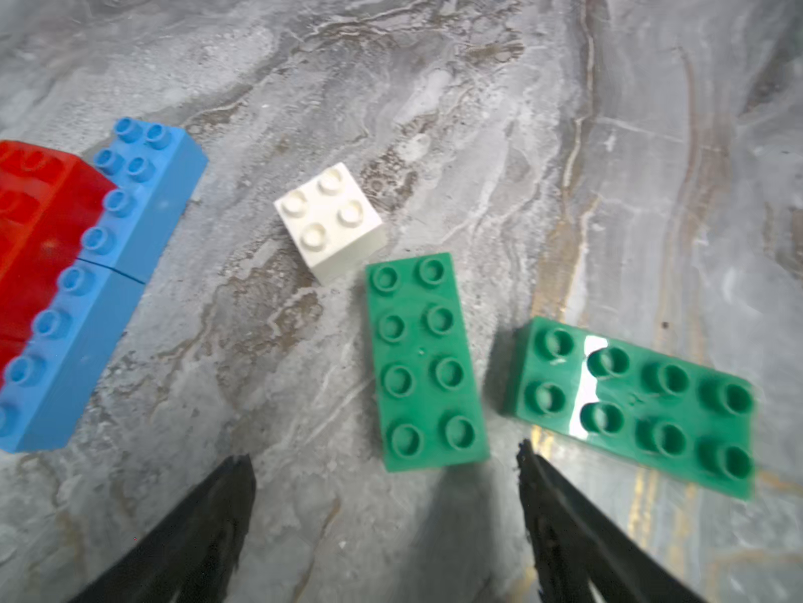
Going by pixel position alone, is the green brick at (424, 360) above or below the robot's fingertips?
The green brick at (424, 360) appears above the robot's fingertips in the photo.
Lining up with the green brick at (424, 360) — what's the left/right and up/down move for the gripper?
Roughly 0.012 m to the right and 0.020 m up.
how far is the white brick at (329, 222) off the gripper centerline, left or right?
Approximately 0.021 m to the left.
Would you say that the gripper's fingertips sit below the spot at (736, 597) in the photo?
No.
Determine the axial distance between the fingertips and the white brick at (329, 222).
Close to 0.060 m.
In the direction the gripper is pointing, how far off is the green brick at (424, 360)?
Around 0.023 m forward.
